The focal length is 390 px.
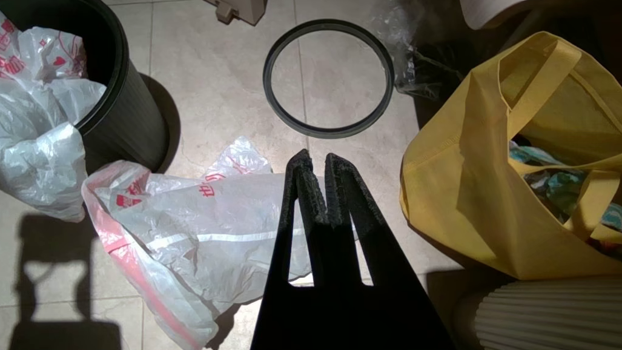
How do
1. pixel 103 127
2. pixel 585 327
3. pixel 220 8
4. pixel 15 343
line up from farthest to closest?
pixel 220 8 > pixel 15 343 > pixel 103 127 > pixel 585 327

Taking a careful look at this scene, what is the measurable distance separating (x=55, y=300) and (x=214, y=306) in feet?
1.118

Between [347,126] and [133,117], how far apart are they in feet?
1.257

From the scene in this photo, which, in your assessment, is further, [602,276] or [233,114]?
[233,114]

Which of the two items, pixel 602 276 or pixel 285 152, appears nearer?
pixel 602 276

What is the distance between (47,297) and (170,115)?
0.382 metres

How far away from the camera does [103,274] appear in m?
0.640

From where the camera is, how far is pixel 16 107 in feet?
1.503

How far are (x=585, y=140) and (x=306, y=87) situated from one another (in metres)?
0.471

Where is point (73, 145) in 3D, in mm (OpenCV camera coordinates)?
(-278, -35, 438)

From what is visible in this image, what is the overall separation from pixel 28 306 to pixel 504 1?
80.3cm

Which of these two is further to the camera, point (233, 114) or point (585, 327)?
point (233, 114)

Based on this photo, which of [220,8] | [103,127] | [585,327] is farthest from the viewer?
[220,8]

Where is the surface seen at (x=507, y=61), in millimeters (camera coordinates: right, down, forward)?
(208, -121, 422)

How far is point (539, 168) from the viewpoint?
48.1 centimetres

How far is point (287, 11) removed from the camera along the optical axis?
32.02 inches

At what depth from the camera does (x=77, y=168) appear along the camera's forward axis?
1.471 feet

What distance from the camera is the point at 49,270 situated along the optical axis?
0.639 m

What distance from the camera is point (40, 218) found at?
0.667 m

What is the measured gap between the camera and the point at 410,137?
0.756 m

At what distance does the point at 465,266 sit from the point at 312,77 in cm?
45.6

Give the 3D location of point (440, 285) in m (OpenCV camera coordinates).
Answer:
(0.227, 0.195, 0.691)

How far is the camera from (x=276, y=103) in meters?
0.745
